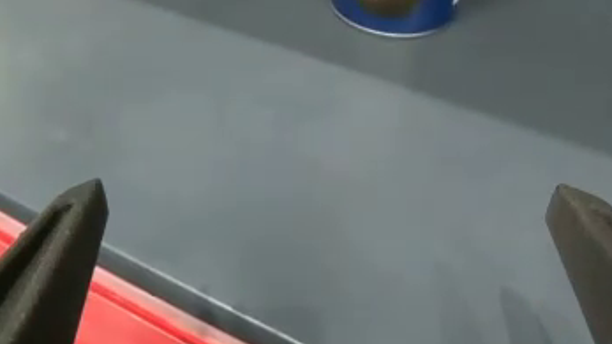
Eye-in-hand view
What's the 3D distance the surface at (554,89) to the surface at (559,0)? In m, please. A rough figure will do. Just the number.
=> 0.09
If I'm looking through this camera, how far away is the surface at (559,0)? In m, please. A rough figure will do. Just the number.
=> 0.35
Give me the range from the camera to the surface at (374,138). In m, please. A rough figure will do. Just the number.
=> 0.26
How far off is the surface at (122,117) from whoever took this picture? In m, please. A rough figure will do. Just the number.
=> 0.26
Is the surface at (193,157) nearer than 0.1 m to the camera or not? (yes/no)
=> no
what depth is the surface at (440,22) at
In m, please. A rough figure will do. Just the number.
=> 0.33
